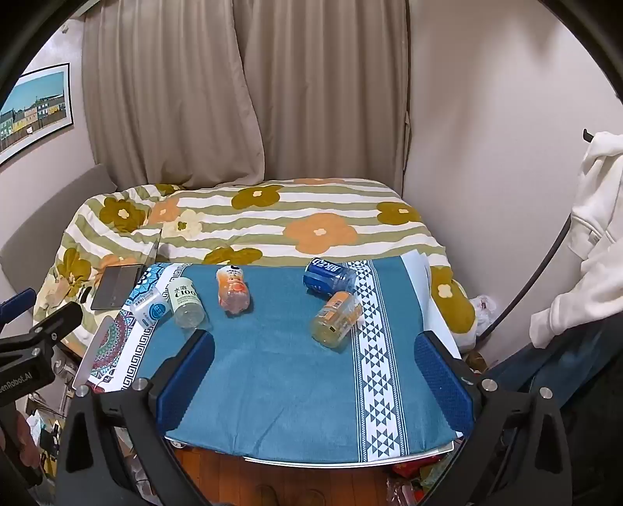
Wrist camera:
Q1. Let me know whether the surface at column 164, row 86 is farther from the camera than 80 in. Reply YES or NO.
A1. NO

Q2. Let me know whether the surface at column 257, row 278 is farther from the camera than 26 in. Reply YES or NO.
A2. NO

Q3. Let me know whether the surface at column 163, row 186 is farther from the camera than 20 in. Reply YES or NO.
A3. YES

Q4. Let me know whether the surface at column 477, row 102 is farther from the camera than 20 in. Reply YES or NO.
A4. YES

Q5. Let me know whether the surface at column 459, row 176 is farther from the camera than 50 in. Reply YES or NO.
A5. NO

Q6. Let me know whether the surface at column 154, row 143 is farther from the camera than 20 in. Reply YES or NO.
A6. YES

